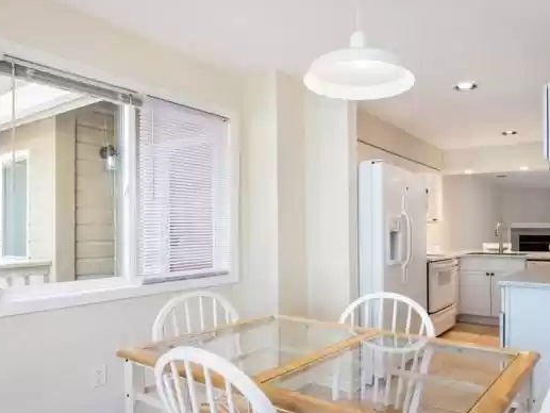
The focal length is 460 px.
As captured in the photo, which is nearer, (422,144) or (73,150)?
(73,150)

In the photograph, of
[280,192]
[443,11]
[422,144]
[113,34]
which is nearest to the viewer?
[443,11]

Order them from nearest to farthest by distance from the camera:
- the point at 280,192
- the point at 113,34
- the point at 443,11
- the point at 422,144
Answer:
the point at 443,11, the point at 113,34, the point at 280,192, the point at 422,144

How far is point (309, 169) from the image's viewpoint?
343 cm

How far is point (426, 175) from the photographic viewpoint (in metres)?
4.19

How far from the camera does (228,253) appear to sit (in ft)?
10.4

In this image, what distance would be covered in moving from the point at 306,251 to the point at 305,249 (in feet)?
0.06

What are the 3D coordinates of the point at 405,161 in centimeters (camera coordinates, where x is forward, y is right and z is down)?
(478, 139, -48)

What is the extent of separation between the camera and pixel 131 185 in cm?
277

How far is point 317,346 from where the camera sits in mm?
1783

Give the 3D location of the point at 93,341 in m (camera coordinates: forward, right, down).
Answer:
(2.46, -0.92, 0.69)

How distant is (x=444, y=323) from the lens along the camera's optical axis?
15.4ft

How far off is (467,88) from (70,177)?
2.79 metres

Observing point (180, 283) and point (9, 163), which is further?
point (180, 283)

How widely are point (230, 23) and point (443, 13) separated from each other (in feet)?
3.57

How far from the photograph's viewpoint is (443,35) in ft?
8.16

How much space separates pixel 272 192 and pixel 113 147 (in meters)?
1.00

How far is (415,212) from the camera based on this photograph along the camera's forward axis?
3.86 m

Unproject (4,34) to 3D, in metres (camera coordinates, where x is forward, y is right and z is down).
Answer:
(2.23, -1.16, -0.74)

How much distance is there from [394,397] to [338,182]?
2.09 metres

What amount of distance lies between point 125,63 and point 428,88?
6.86ft

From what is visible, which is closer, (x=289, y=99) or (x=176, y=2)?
(x=176, y=2)

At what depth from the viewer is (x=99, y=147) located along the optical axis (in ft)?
9.62
